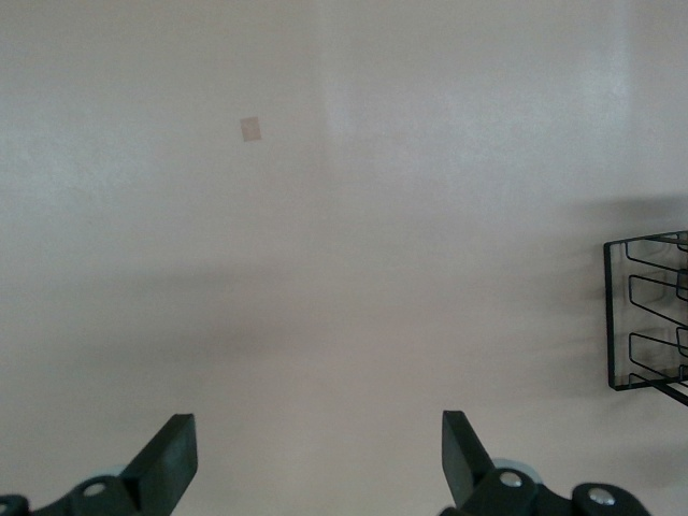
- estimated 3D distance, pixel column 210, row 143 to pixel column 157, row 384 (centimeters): 35
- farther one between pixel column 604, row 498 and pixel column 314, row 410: pixel column 314, row 410
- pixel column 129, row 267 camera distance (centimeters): 57
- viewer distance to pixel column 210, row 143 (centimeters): 55
